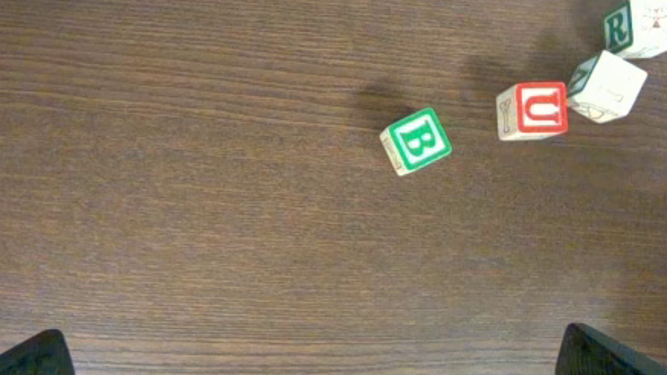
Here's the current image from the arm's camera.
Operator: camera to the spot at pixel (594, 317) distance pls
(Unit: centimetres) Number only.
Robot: 32.4
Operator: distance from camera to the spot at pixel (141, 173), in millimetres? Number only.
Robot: 314
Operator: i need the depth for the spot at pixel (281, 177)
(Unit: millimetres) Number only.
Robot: 318
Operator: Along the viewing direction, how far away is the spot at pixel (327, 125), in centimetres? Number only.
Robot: 32.2
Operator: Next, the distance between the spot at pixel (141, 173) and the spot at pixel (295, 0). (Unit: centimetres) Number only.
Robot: 15.1
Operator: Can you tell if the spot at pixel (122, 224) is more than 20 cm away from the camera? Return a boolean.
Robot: True
